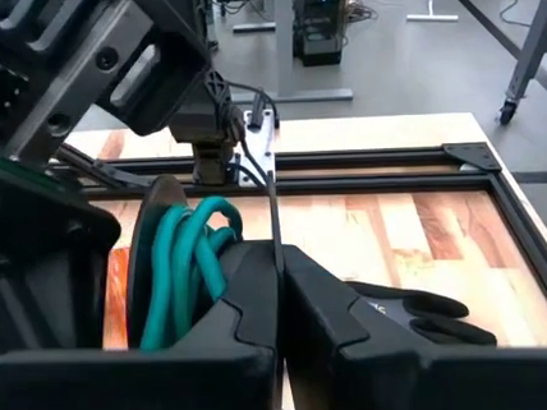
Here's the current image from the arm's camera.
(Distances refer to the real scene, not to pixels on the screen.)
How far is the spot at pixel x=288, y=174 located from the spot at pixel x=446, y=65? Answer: 2.333m.
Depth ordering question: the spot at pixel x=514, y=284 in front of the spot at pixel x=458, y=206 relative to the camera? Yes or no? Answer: Yes.
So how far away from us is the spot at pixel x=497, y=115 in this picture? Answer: 2.146m.
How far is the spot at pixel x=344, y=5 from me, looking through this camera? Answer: 2.498m.
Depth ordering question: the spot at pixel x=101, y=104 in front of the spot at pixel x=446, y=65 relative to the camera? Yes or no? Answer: Yes.
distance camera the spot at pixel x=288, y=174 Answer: 0.606m.
